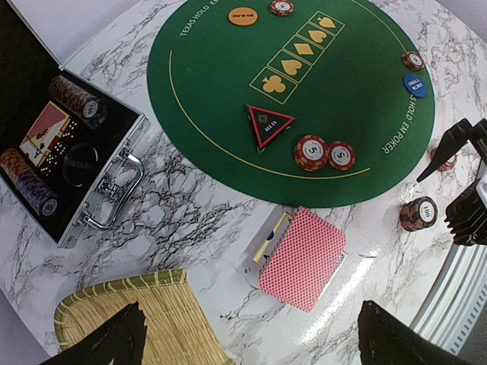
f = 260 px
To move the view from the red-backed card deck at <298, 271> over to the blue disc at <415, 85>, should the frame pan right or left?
right
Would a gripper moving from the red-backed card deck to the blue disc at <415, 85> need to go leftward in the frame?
no
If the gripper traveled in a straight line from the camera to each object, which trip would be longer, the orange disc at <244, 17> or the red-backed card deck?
the orange disc
